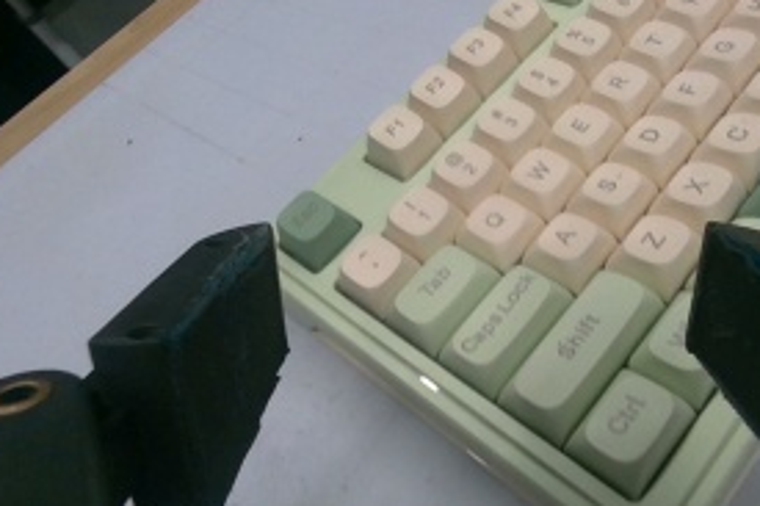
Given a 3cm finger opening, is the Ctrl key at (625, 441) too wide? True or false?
false

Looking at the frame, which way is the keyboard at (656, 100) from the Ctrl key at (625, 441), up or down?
up

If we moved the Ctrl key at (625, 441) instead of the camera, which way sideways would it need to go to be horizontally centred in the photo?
left

